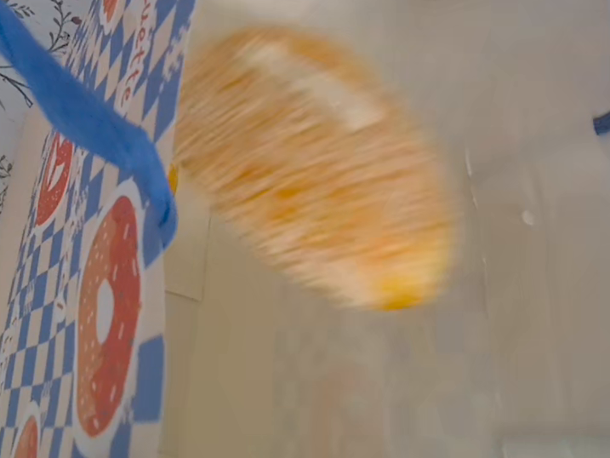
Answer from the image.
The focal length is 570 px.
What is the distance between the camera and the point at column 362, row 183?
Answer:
approximately 0.175 m
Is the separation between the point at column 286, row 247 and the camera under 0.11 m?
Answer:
no
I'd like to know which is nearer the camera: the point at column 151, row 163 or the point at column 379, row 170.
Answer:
the point at column 151, row 163
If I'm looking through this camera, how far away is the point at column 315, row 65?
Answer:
approximately 0.181 m
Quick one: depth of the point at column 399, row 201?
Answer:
approximately 0.177 m
